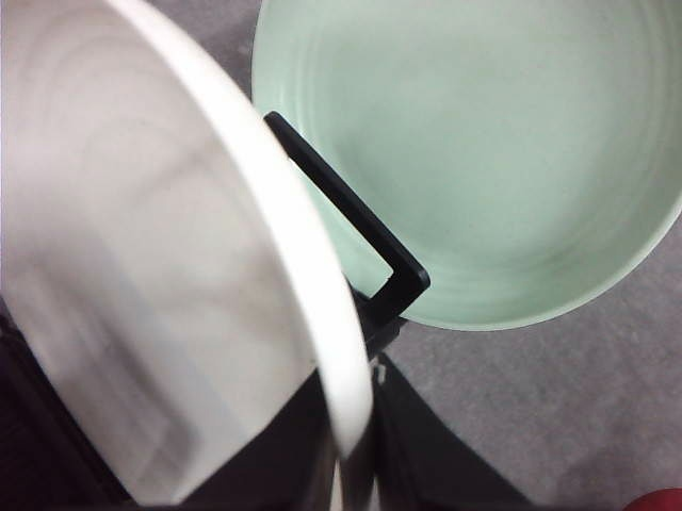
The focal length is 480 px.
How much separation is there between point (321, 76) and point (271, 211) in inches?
7.42

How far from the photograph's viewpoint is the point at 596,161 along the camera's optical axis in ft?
0.641

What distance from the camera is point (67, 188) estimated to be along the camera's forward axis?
0.170 metres

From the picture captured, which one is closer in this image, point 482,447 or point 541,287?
point 541,287

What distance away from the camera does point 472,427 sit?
26.1 centimetres

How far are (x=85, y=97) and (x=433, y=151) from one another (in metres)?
0.149

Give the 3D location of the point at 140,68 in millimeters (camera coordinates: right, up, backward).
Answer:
(-59, 51, -133)

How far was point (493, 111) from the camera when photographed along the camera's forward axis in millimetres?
216

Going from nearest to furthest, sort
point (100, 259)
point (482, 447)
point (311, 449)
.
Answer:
point (311, 449) → point (100, 259) → point (482, 447)

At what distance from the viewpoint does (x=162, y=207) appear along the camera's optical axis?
151mm

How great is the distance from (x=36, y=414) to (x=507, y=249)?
0.227 meters

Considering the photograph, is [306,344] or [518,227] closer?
[306,344]

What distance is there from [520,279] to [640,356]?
0.408 feet

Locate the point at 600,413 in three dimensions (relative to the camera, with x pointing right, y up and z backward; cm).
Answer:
(13.8, -8.9, -27.2)

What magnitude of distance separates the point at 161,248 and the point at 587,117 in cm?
16.9

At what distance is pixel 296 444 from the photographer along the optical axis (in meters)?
0.084

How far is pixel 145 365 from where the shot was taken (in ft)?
0.586

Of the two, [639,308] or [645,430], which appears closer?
[645,430]

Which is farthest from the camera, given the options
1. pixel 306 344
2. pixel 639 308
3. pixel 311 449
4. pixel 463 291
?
pixel 639 308

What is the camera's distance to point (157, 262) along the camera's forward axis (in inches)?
6.31

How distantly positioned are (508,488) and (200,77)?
8.5 centimetres

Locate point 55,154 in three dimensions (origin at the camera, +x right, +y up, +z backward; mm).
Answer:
(-102, 34, -166)

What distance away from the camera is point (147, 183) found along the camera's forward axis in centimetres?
15.1
